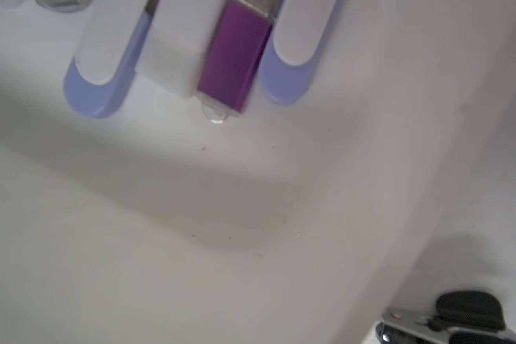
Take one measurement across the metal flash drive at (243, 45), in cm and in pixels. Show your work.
True size ≈ 1.8 cm
Opposite edges: (214, 35), (262, 52)
Apparent size = √((262 - 214)² + (52 - 35)²) = 51 px
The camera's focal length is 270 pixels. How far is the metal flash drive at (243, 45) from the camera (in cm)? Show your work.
Depth = focal length · true size / apparent size = 270 · 1.8 / 51 = 9.5 cm
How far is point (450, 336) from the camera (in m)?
0.094
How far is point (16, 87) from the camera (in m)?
0.106
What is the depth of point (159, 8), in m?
0.093
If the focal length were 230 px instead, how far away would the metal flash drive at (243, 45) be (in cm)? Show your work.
Depth = focal length · true size / apparent size = 230 · 1.8 / 51 = 8.1 cm
